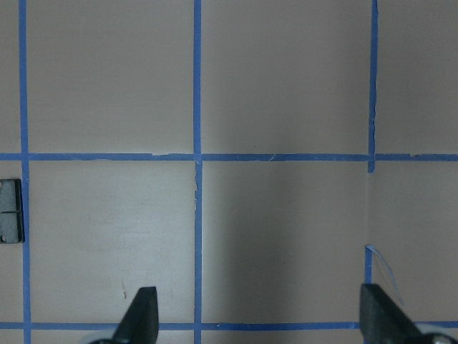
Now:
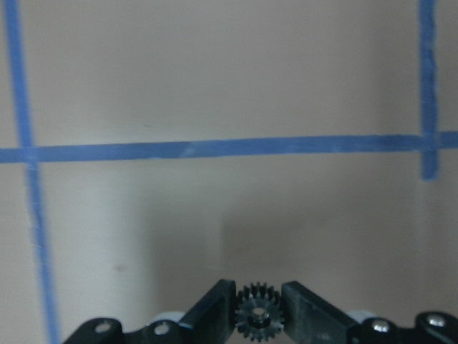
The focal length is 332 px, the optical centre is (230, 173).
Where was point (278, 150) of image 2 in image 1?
[310, 159]
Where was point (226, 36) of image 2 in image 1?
[290, 110]
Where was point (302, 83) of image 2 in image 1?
[321, 131]
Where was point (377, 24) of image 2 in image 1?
[351, 110]
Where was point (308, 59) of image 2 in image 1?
[324, 122]
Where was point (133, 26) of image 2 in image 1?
[251, 104]
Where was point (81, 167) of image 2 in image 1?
[223, 163]
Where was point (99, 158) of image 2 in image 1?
[232, 160]
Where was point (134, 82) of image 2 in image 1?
[250, 127]
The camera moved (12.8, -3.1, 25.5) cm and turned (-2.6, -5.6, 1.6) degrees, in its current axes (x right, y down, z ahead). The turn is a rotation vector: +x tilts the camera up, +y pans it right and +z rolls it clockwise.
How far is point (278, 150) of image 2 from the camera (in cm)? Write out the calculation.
In image 1: (310, 159)
Lens distortion: small
Corrected for the turn = (310, 159) rotated by (2.6, 5.6, -1.6) degrees = (345, 140)
Shift in x = 345 - 278 = 67 px
Pixels from centre = 345 - 230 = 115 px
Depth = (focal length * move right - pixels from centre * move ahead) / shift = (332 * 12.8 - 115 * 25.5) / 67 = (4249.6 - 2932.5) / 67 = 1317.1 / 67 = 19.7 cm
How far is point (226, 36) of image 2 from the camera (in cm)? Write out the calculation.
In image 1: (290, 110)
Lens distortion: small
Corrected for the turn = (290, 110) rotated by (2.6, 5.6, -1.6) degrees = (323, 90)
Shift in x = 323 - 226 = 97 px
Pixels from centre = 323 - 230 = 93 px
Depth = (focal length * move right - pixels from centre * move ahead) / shift = (332 * 12.8 - 93 * 25.5) / 97 = (4249.6 - 2371.5) / 97 = 1878.1 / 97 = 19.4 cm
